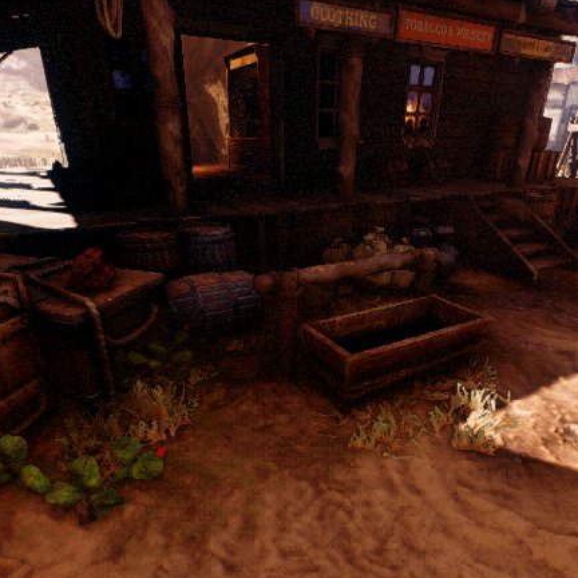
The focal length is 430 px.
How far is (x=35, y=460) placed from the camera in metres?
2.67

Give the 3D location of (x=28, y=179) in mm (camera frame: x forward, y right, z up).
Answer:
(9051, -5265, 2148)

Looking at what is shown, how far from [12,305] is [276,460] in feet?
6.34

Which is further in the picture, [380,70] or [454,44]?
[380,70]

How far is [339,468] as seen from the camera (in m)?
2.60

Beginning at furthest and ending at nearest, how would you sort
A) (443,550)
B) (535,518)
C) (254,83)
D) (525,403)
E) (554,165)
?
(254,83) → (554,165) → (525,403) → (535,518) → (443,550)

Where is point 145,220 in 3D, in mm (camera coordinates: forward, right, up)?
(4887, -1591, 734)

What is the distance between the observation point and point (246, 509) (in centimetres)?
230

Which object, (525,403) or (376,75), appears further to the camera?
(376,75)

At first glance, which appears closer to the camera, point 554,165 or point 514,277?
point 514,277

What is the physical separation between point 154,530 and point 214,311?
2196 mm

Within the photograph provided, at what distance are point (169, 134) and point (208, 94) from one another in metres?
10.6

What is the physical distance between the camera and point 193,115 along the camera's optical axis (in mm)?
14416

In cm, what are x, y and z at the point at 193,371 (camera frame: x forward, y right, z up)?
(368, -83, -73)

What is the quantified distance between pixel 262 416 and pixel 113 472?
1.07 metres

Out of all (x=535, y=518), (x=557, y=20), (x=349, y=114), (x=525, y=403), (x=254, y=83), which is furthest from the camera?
(x=254, y=83)

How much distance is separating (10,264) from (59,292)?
3.90ft

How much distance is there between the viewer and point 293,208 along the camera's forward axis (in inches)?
230

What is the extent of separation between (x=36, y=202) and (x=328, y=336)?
16.4 feet

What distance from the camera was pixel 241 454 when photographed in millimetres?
2734

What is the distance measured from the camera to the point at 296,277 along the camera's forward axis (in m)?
3.43

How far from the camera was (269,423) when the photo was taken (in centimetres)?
303

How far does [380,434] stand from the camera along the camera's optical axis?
2.86 meters
